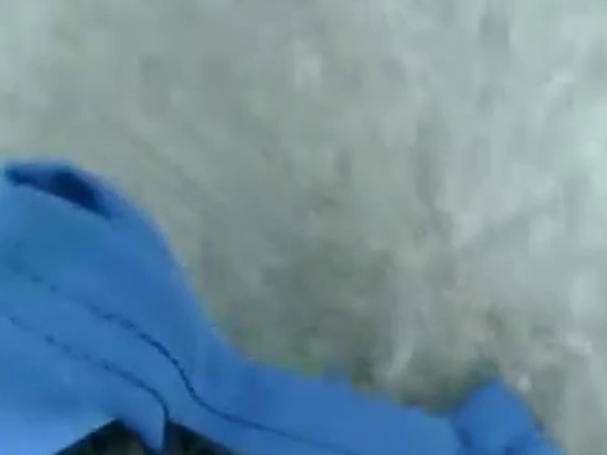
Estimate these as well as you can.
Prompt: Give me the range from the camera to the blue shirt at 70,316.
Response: 11.8 cm.

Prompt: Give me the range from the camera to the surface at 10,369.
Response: 12.0 cm.

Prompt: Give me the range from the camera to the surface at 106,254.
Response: 11.7 cm.

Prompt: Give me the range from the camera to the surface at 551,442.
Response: 17.1 cm.

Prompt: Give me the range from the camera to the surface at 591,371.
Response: 17.0 cm.

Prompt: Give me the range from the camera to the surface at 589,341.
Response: 17.0 cm.

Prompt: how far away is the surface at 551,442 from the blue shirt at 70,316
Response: 10.2 cm.

